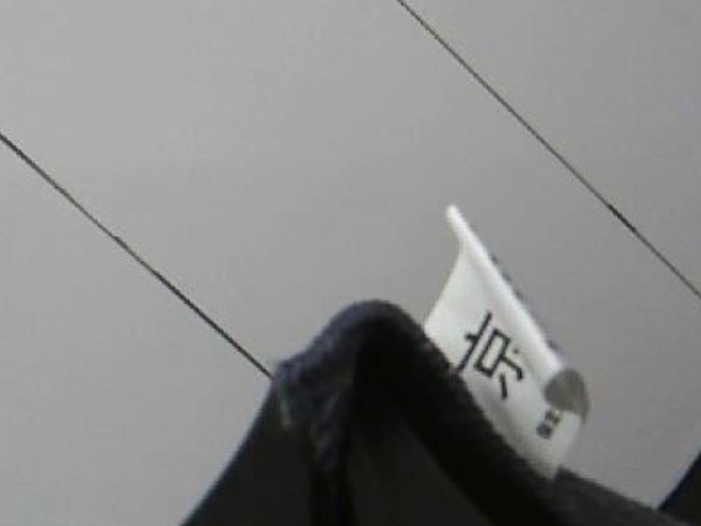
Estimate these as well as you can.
Distance from the point at x=687, y=361 to the point at x=693, y=11?
[a] 608 mm
[b] 336 mm
[b] 336 mm
Distance from the point at x=4, y=334 to the point at x=366, y=215?
[a] 323 mm
[b] 180 mm
[c] 100 mm
[d] 582 mm
[a] 323 mm
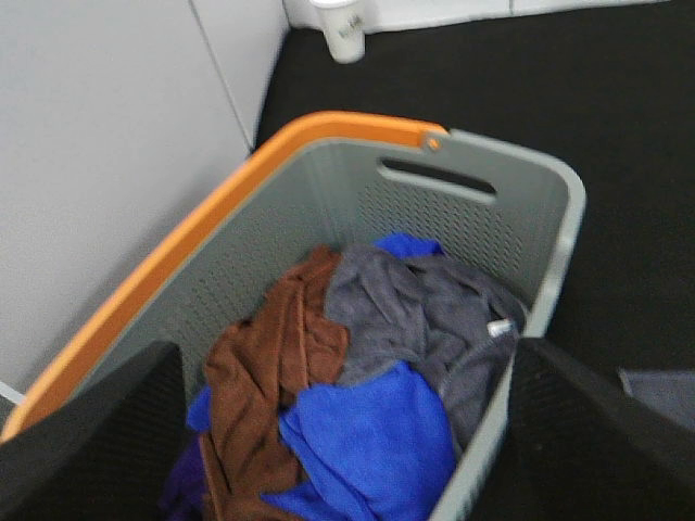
Distance from the point at x=369, y=376 to the point at x=353, y=187?
[a] 357 mm
[b] 187 mm
[b] 187 mm
Distance from the point at x=316, y=449 to the point at x=283, y=102?
[a] 579 mm
[b] 841 mm
[a] 579 mm
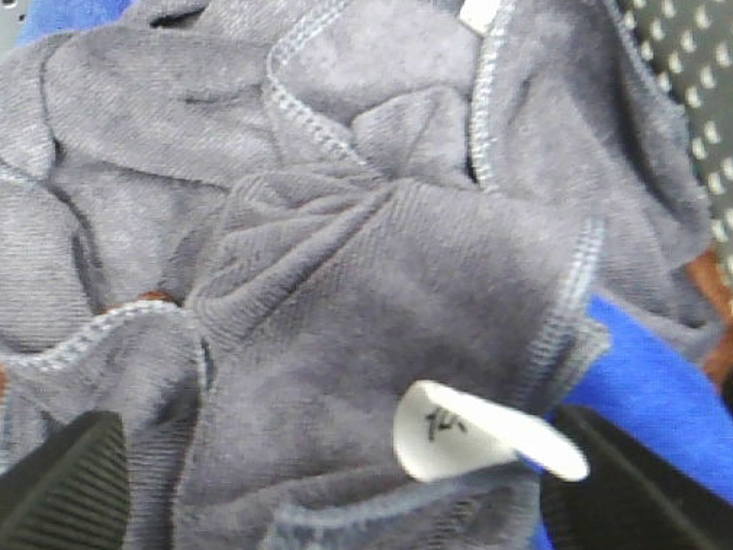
Distance from the point at x=48, y=263 to the point at x=441, y=440?
[a] 257 mm
[b] 1015 mm
[c] 129 mm
[d] 511 mm
[c] 129 mm
Distance from the point at x=344, y=179 to the point at x=619, y=45?
[a] 330 mm
[b] 83 mm
[c] 165 mm
[d] 41 mm
[b] 83 mm
